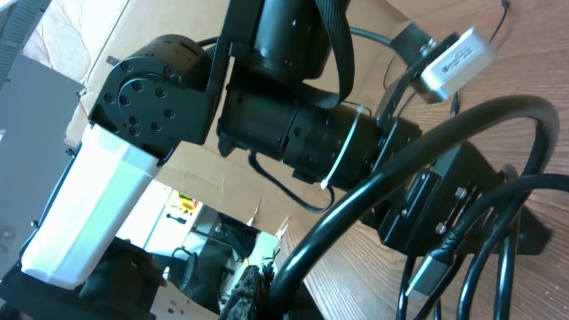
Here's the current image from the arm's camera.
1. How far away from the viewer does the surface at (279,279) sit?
7.6cm
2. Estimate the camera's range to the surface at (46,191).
321.3cm
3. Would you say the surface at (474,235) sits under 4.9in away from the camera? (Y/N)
N
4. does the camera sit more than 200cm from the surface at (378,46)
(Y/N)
N
